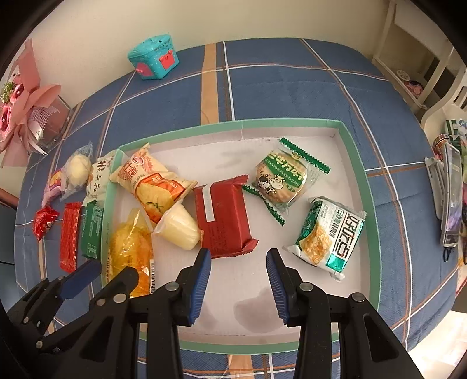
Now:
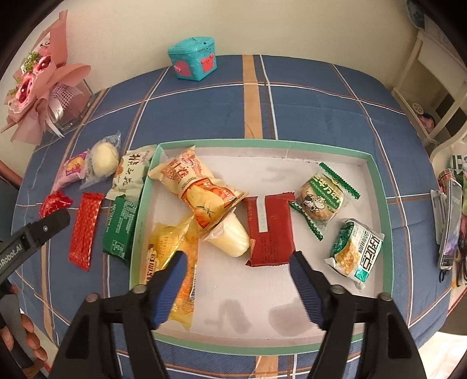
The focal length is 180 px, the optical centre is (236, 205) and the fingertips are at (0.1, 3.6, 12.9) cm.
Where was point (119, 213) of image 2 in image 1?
[90, 218]
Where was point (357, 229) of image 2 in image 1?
[327, 209]
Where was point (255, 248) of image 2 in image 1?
[204, 239]
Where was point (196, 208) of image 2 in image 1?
[146, 204]
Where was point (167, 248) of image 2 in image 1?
[117, 245]
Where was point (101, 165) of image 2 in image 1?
[74, 176]
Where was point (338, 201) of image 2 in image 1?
[300, 178]
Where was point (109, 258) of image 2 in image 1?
[89, 260]
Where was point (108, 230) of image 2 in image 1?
[83, 234]
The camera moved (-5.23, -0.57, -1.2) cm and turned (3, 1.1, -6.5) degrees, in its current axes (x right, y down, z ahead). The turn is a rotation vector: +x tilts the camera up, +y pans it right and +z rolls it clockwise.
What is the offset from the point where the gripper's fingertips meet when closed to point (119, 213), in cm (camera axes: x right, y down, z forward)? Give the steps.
In image 1: (90, 218)
Lens distortion: too large to triangulate
Depth by eye ~ 18.1 cm
Right of the camera ~ -14.0 cm
Down from the camera ~ 1.0 cm
From the fingertips = (right, down, depth) - fingertips = (-14.0, 1.0, 18.1) - (0.1, 3.6, 12.9) = (-14.1, -2.6, 5.2) cm
Is that point where the fingertips would close? no
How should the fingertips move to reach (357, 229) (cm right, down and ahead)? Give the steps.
In image 1: (327, 209)
Lens distortion: too large to triangulate
Depth by eye ~ 15.8 cm
Right of the camera ~ 12.9 cm
Down from the camera ~ 2.6 cm
From the fingertips = (right, down, depth) - fingertips = (12.9, 2.6, 15.8) - (0.1, 3.6, 12.9) = (12.8, -1.0, 2.9) cm
Is that point where the fingertips would close? no
